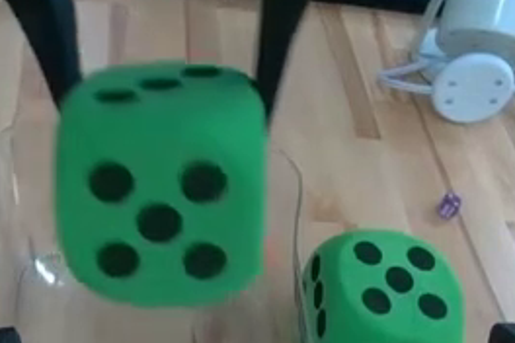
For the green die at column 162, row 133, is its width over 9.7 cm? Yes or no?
No.
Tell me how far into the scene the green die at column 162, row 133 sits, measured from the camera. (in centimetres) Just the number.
21.8
